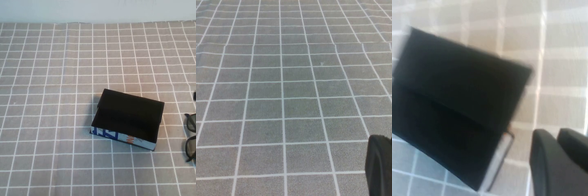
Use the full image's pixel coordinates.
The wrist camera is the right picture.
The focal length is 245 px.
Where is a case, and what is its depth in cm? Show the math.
Pixel: (453, 106)
Edge pixels: (432, 158), (475, 49)
Size in pixels = sqrt((475 - 432)^2 + (158 - 49)^2) = 117 px
True size ≈ 13.2 cm
Depth = focal length * true size / size in pixels = 245 * 13.2 / 117 = 27.6 cm
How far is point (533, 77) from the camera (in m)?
0.274
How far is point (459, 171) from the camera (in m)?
0.258
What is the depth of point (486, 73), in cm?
26.0
